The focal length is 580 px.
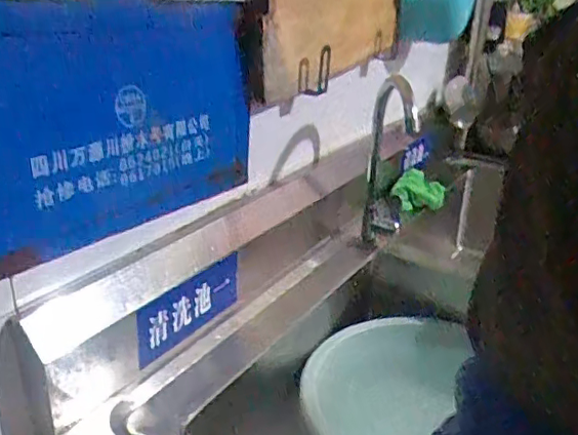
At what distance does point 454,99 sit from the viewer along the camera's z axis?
136.2 centimetres

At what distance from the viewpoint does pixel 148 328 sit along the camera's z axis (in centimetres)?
64.1

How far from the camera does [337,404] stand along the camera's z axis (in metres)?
0.835

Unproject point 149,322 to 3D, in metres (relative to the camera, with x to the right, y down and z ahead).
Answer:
(-0.155, 0.116, 0.639)

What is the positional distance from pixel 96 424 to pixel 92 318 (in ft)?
0.347

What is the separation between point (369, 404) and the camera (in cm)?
85.2

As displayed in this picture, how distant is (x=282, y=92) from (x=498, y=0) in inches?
33.14

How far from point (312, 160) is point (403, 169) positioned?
1.138ft

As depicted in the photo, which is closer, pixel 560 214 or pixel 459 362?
pixel 459 362

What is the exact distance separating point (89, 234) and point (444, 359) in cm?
61.0

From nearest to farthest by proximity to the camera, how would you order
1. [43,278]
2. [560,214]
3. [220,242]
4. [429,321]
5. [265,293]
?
[43,278], [220,242], [265,293], [429,321], [560,214]

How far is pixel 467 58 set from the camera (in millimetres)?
1361

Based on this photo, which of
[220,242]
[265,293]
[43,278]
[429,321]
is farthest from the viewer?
[429,321]

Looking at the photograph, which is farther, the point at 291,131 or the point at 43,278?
the point at 291,131

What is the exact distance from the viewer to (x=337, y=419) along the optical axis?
828 mm

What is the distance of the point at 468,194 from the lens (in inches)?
54.12

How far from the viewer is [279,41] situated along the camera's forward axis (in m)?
0.747

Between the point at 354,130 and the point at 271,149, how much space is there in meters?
0.283

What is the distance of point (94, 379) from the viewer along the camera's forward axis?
58.5cm

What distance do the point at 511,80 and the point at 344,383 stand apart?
95.0cm

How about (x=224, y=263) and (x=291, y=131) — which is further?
(x=291, y=131)

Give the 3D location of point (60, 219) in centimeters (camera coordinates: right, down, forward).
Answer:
(-22.4, 0.2, 56.8)

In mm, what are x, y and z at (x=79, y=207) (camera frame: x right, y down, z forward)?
(-209, -10, 576)
